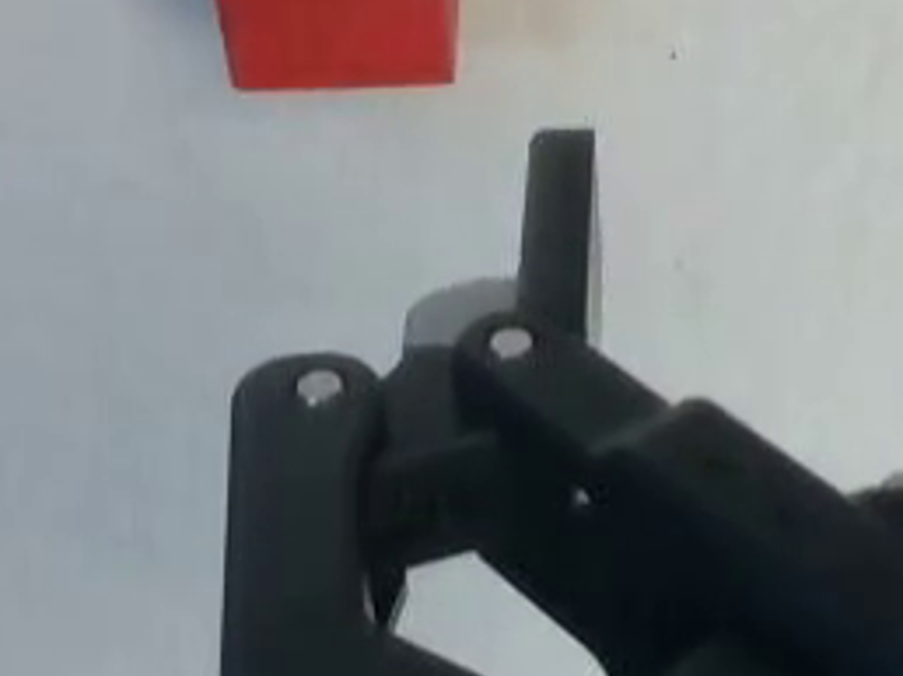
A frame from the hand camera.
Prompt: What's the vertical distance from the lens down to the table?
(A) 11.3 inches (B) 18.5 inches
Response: B

